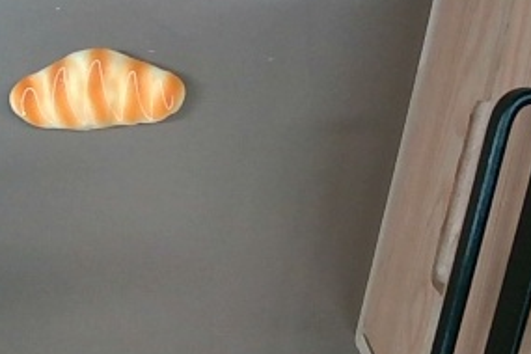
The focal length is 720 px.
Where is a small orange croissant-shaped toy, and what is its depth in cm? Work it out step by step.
Location: (95, 88)
Edges: (13, 89), (183, 89)
Apparent span = 183 - 13 = 170 px
Real span ~ 13.3 cm
Distance from the camera = focal length * real span / apparent span = 720 * 13.3 / 170 = 56.3 cm
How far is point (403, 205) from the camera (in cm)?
56.3
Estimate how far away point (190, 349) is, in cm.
62.9
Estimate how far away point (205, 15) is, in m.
0.585
